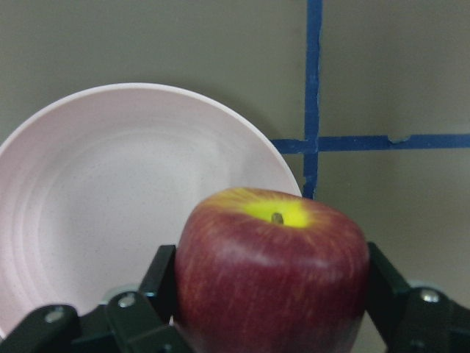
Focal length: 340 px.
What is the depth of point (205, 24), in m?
0.21
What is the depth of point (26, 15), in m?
0.20
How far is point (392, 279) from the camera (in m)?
0.12
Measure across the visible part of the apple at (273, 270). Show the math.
Actual span ≈ 6.7 cm
Edge pixels: (175, 270), (368, 270)
Span in pixels = 368 − 175 = 193 px
